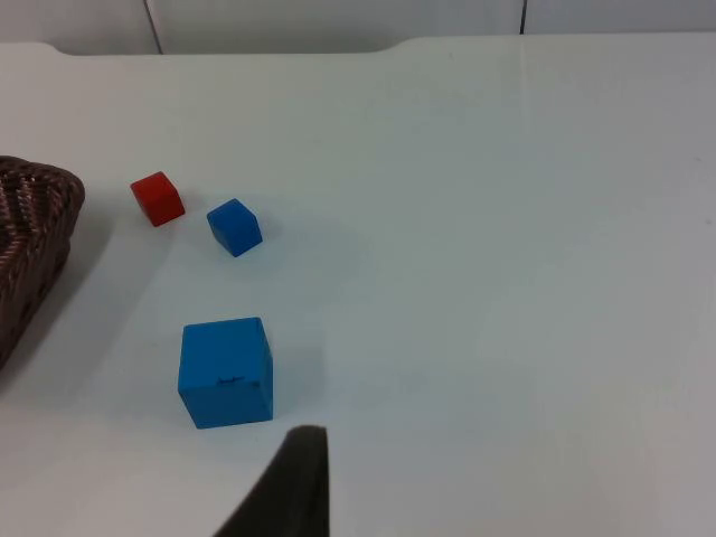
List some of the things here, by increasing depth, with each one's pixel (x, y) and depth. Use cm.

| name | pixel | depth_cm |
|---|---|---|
| blue cube | [226, 370] | 41.2 |
| brown wicker basket | [40, 205] | 49.9 |
| blue cube | [232, 224] | 52.6 |
| red cube | [156, 195] | 55.3 |

